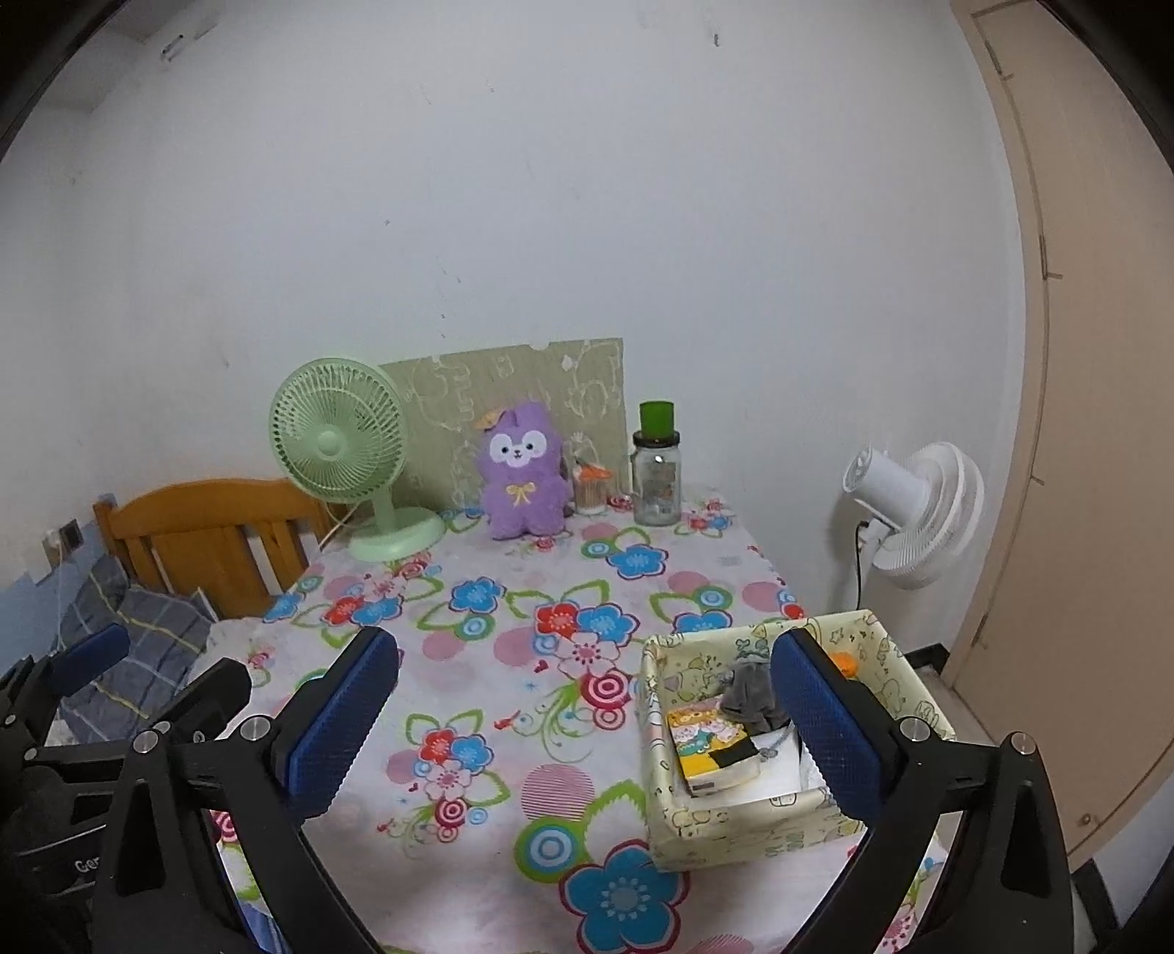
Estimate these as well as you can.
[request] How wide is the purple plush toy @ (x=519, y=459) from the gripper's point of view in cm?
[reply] 12.4 cm
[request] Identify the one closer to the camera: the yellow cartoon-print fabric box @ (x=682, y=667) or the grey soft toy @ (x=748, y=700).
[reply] The grey soft toy
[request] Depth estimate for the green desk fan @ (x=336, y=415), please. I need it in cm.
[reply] 52.6 cm
